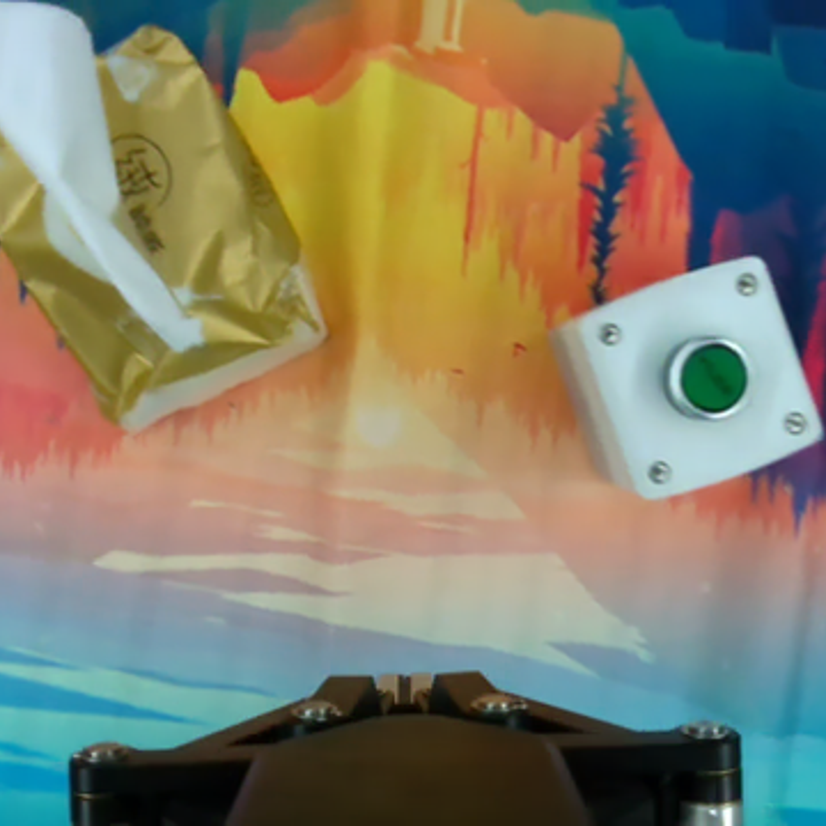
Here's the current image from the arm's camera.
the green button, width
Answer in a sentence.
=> That'd be about 1.0 inches.
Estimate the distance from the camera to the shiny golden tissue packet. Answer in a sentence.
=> The shiny golden tissue packet sits about 14.7 inches away.
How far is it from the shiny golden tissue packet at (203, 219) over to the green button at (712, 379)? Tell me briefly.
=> Roughly 7.4 inches in a straight line.
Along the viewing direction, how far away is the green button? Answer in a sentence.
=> It's about 14.1 inches away.
